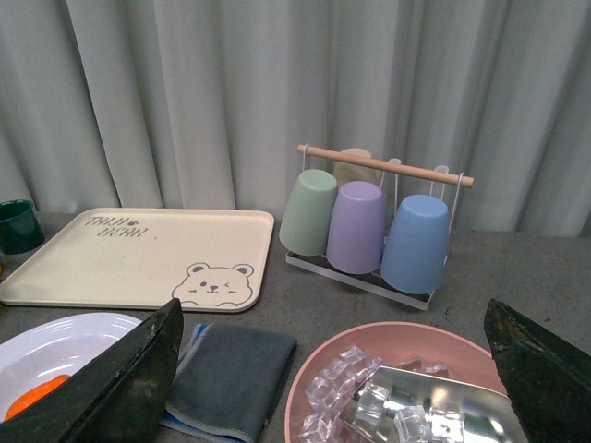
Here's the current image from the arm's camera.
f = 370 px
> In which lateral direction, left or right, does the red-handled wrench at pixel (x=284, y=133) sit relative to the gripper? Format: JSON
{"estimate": null}
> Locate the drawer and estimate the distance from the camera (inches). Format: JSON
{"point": null, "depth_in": null}
> From the camera, how far is the cup rack (inches)? Roughly is fine. Format: JSON
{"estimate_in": 20}
